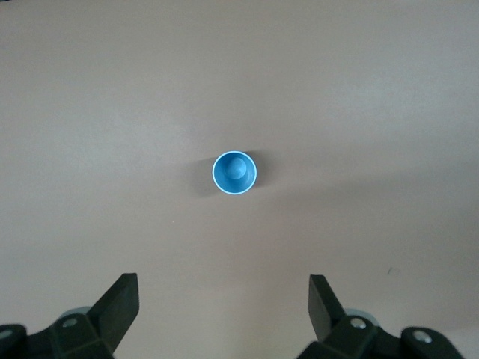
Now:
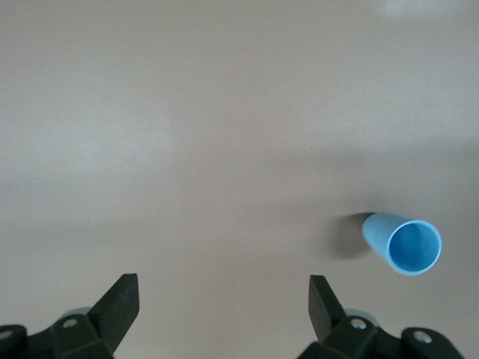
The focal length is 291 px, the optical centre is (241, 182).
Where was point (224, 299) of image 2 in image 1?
[294, 239]
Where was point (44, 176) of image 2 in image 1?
[148, 155]
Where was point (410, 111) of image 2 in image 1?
[427, 73]
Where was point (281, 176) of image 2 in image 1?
[329, 137]
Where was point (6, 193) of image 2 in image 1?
[121, 172]
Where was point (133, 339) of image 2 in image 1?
[225, 278]
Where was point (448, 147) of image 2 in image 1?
[462, 99]
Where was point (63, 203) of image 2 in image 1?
[164, 175]
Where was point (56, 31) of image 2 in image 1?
[149, 43]
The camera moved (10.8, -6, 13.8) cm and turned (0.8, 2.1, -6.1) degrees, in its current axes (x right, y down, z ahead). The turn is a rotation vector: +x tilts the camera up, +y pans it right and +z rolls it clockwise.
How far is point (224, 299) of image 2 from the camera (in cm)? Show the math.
Same point in image 1: (294, 239)
Lens distortion: small
Corrected for the turn = (294, 239) rotated by (-0.8, -2.1, 6.1) degrees = (277, 248)
Disparity in x = 277 - 224 = 53 px
Pixels from centre = 277 - 241 = 36 px
Depth = (focal length * move right - pixels from centre * move ahead) / disparity = (291 * 10.8 - 36 * 13.8) / 53 = (3142.8 - 496.8) / 53 = 2646 / 53 = 49.9 cm
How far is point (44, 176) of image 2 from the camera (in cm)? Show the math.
Same point in image 1: (148, 155)
Lens distortion: small
Corrected for the turn = (148, 155) rotated by (-0.8, -2.1, 6.1) degrees = (140, 148)
Disparity in x = 140 - 44 = 96 px
Pixels from centre = 140 - 241 = -101 px
Depth = (focal length * move right - pixels from centre * move ahead) / disparity = (291 * 10.8 - (-101) * 13.8) / 96 = (3142.8 - (-1393.8)) / 96 = 4536.6 / 96 = 47.3 cm
